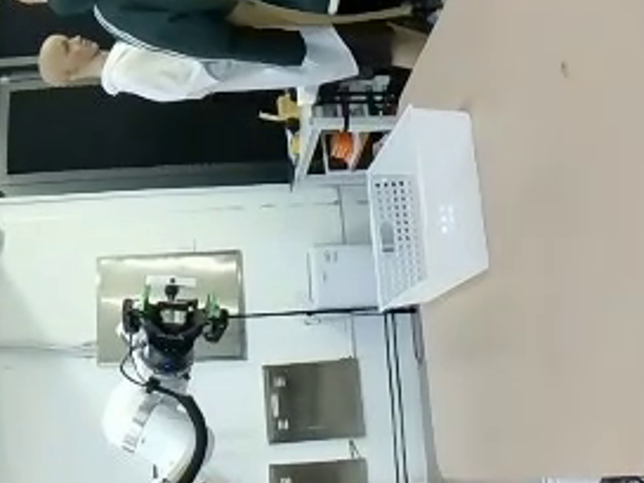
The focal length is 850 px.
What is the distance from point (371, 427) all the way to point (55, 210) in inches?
77.02

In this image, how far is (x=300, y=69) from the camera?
8.631 feet

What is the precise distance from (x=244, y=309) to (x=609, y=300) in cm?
361.5

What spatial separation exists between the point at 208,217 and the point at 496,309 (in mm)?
3523

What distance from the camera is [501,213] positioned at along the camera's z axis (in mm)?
932

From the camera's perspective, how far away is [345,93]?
3.406 meters

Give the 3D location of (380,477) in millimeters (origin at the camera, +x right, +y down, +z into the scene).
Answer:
(296, 1147, 4065)

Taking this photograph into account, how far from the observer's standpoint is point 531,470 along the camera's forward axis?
0.858m

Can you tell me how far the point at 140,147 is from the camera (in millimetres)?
4518

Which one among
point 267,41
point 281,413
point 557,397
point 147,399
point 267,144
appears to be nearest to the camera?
point 557,397

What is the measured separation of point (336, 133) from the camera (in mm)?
3591

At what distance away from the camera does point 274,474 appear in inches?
157.17

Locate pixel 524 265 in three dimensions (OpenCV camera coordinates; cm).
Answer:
(21.0, 2.3, 86.8)

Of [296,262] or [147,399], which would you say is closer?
[147,399]

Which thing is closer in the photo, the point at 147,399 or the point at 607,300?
the point at 607,300

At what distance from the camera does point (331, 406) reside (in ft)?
13.541

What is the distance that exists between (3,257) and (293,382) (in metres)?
1.608

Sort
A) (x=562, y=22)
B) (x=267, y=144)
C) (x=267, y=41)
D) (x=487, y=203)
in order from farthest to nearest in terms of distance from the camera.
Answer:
1. (x=267, y=144)
2. (x=267, y=41)
3. (x=487, y=203)
4. (x=562, y=22)

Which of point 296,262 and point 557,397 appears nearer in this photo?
point 557,397

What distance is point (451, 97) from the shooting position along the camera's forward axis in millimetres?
1074

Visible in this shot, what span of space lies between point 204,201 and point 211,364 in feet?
2.824

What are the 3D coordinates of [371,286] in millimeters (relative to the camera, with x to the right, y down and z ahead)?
(247, 221, 4243)

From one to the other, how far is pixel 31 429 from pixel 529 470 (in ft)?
11.499
